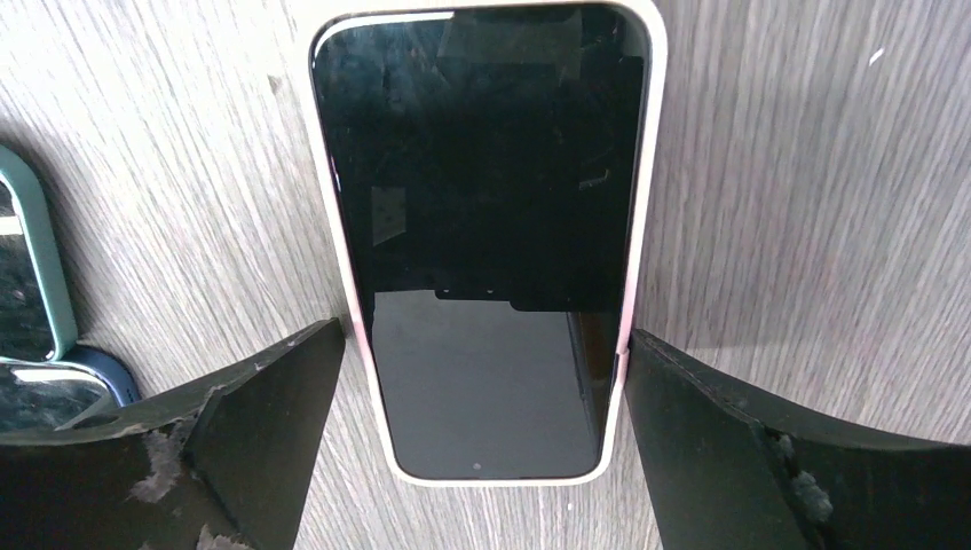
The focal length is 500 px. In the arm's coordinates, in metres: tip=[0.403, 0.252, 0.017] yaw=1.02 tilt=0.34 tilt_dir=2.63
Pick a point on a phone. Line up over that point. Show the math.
Phone: at (483, 108)
Going straight down, the gripper lands at: (478, 332)
Gap right in the image ≈ 0.002 m
Gap up in the image ≈ 0.067 m
Image right, in the arm's axes = (cos(yaw), sin(yaw)) = (cos(1.02), sin(1.02)) = (0.523, 0.852)
Image up, in the arm's axes = (-sin(yaw), cos(yaw)) = (-0.852, 0.523)
Move = gap right * image right + gap up * image up = 0.002 * (0.523, 0.852) + 0.067 * (-0.852, 0.523) = (-0.056, 0.037) m
Target = tip + move = (0.403, 0.252) + (-0.056, 0.037) = (0.347, 0.289) m
Length of the move = sqrt((-0.056)^2 + 0.037^2) = 0.067 m
Lined up to begin with (within 0.02 m)? 0.067 >= 0.02, so no
